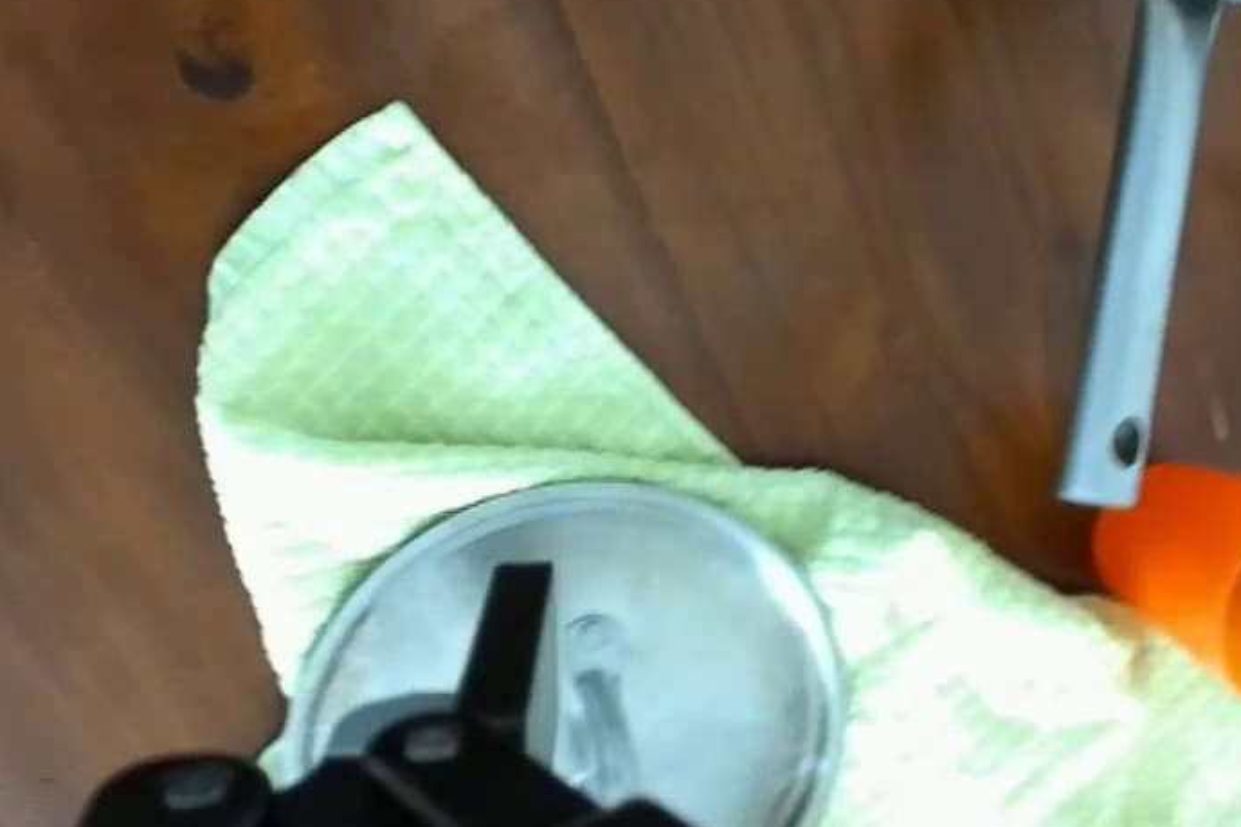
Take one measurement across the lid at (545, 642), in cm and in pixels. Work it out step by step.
Physical size ≈ 17.8 cm
Edges: (343, 600), (842, 705)
Apparent size = √((842 − 343)² + (705 − 600)²) = 510 px
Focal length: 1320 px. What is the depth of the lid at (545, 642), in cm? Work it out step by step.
Depth = focal length × physical size / apparent size = 1320 × 17.8 / 510 = 46.1 cm
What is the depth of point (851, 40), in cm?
43.0
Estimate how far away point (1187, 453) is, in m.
0.526
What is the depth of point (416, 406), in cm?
41.1
